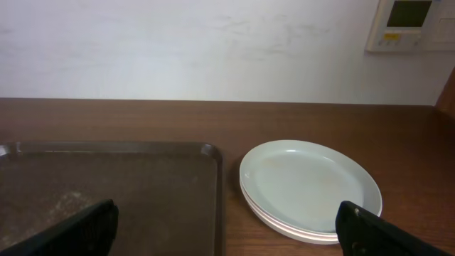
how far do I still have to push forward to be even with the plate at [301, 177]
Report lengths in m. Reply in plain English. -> Ignoring sideways offset, the plate at [301, 177] is ahead of the fingertips along the tool axis by 0.222 m.
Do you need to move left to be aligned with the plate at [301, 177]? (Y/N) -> N
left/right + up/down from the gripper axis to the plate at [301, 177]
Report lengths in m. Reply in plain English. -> The alignment correction needed for the plate at [301, 177] in the end effector's frame is 0.116 m to the right and 0.148 m down.
